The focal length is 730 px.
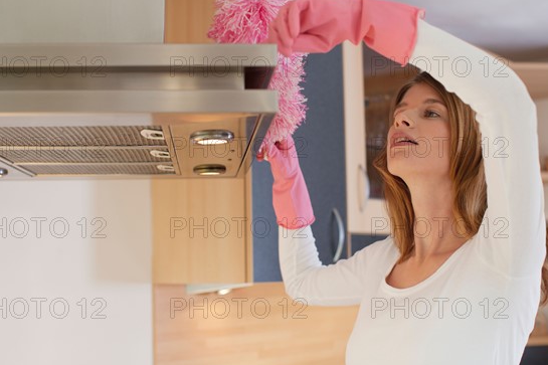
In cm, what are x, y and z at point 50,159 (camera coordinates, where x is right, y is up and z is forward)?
(-36, 4, 116)

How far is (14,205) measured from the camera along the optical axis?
184 cm

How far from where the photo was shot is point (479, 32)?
2.92m

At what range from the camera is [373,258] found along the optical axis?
58.7 inches

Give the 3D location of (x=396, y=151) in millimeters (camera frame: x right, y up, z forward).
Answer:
(216, 55, 1286)

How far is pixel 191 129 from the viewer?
90 centimetres

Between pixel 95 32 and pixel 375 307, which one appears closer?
pixel 95 32

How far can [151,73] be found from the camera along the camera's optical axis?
862mm

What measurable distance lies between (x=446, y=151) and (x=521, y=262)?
25 cm

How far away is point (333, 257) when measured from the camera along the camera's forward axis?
2.18 metres

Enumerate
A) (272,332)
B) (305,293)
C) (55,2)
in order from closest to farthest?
(55,2)
(305,293)
(272,332)

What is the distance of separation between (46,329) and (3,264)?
0.20m

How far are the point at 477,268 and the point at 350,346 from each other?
0.98 ft

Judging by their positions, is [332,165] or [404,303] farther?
[332,165]

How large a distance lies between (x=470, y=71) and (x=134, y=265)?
1.26 metres

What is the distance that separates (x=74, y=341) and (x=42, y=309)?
123 mm

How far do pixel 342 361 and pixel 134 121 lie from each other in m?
1.97

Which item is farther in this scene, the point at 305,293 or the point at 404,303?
the point at 305,293

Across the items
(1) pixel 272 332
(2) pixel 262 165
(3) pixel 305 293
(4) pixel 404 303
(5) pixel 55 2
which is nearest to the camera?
(5) pixel 55 2

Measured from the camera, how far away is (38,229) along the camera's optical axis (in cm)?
187

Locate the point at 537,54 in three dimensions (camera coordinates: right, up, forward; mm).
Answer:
(1193, 579, 3306)

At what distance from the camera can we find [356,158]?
2.33 meters

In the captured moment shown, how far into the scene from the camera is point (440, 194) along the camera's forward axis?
1338 mm
